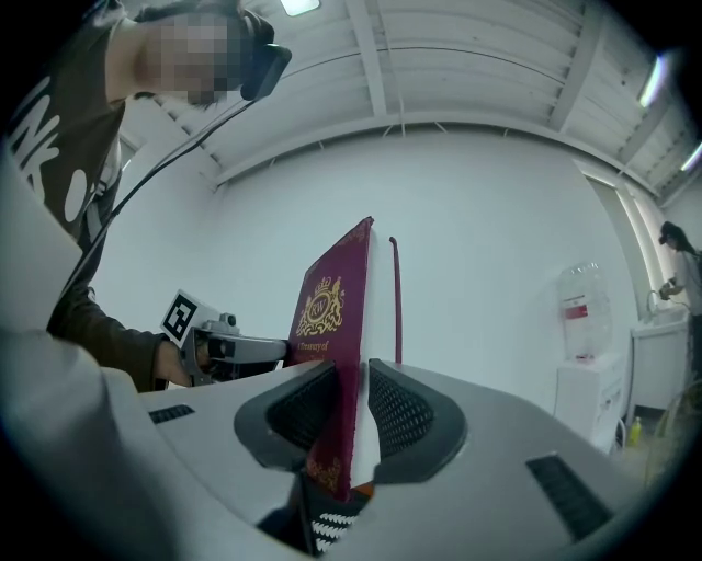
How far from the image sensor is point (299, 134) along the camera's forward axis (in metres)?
1.158

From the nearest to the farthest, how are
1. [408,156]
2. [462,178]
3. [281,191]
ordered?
[462,178], [408,156], [281,191]

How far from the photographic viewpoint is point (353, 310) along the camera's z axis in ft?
0.396

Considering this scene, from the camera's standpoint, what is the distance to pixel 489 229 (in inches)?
29.63

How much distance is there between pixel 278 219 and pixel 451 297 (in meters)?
1.236

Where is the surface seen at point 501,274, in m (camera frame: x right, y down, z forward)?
(0.765, -0.030, 0.680)

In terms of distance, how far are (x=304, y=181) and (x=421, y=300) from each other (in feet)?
4.049

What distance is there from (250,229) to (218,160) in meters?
1.158

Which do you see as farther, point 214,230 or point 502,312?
point 214,230

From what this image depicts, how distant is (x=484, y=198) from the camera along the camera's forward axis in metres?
0.803

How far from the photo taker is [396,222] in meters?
0.900

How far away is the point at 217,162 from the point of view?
1.333m

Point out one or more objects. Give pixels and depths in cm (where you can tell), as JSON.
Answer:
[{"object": "book", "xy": [330, 330], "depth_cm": 12.7}, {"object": "bottle", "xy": [581, 330]}]

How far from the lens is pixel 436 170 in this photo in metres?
0.937

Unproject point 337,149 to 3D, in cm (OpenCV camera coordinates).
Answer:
(-13.3, -114.5, 122.5)

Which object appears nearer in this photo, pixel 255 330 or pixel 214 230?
pixel 255 330

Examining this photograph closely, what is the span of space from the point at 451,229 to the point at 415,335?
1.967 feet

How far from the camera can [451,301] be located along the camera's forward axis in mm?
719
